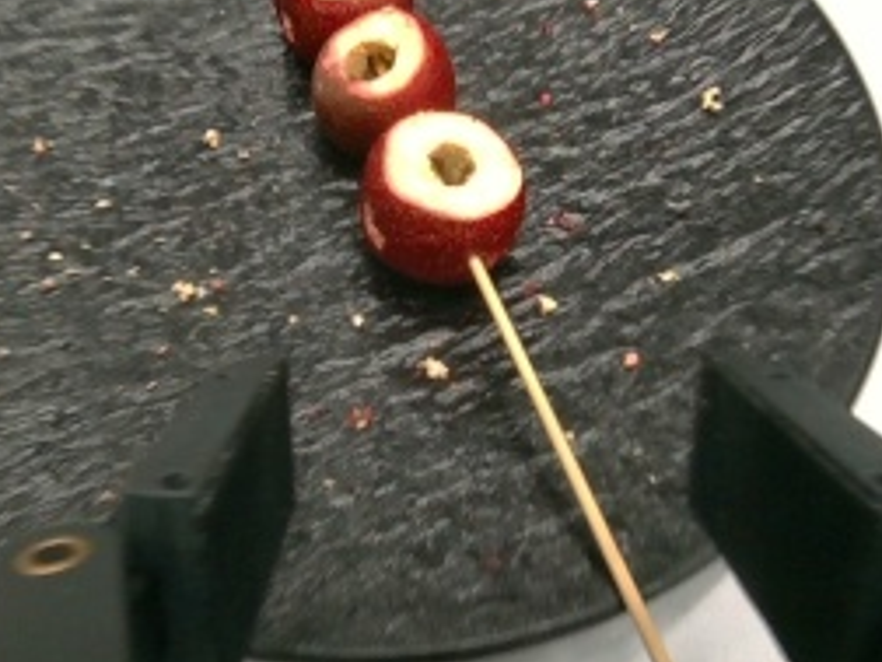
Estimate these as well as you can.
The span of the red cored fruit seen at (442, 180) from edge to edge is 2.9 centimeters.
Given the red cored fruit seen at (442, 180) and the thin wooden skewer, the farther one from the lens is the red cored fruit.
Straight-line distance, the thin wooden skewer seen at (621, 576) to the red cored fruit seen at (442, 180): 7.5 centimeters.
